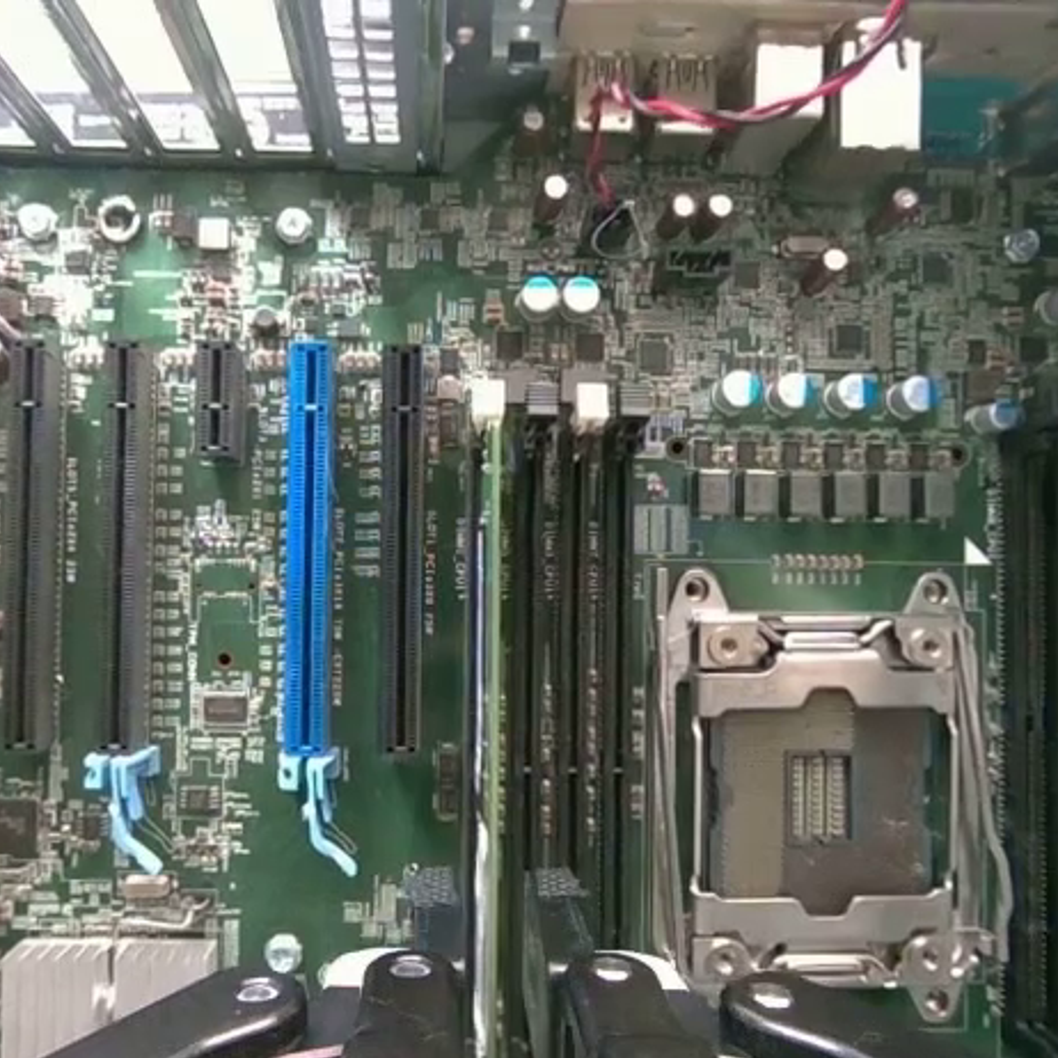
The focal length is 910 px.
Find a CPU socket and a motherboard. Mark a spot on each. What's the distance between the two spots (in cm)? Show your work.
CPU socket: pixel (825, 738), depth ≈ 20.3 cm
Motherboard: pixel (372, 498), depth ≈ 20.5 cm
Difference in the image plane ≈ 11.6 cm
Depth difference = 20.5 − 20.3 = 0.2 cm
Total distance = √(difference in the image plane² + depth difference²) = √(11.6² + 0.2²) = 11.6 cm
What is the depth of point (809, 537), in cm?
20.7
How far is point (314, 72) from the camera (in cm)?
16.7
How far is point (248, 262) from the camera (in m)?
0.206
